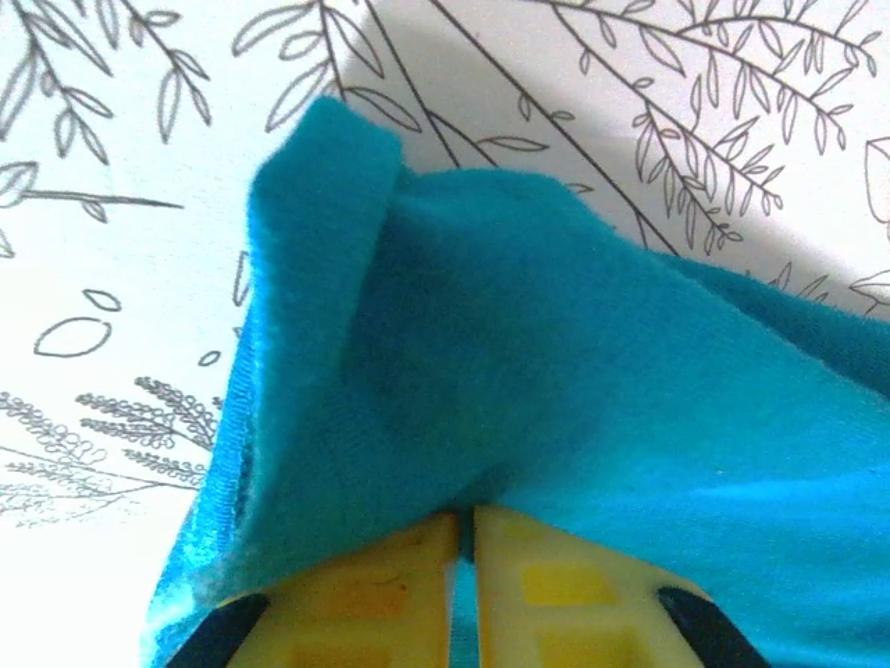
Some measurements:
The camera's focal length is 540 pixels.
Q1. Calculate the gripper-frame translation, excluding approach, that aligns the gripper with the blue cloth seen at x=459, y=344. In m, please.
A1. left: 0.000, up: 0.038

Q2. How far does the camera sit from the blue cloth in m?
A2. 0.075

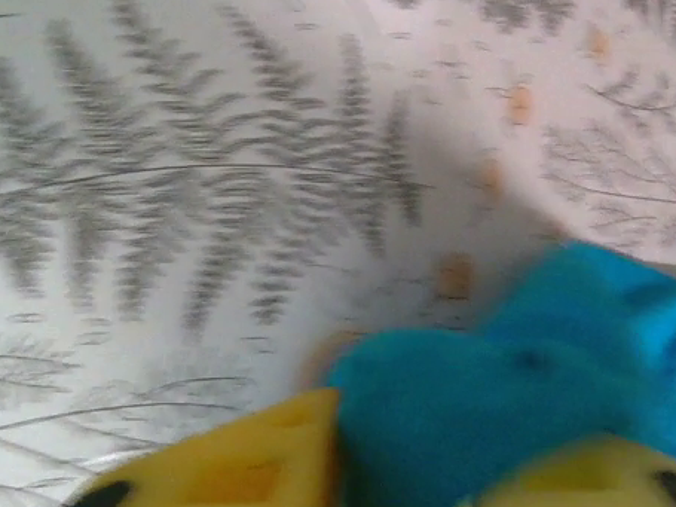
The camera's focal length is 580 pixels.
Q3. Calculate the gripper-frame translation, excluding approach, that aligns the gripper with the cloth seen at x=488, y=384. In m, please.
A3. right: 0.013, up: 0.012

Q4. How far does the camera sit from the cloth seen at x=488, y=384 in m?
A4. 0.083

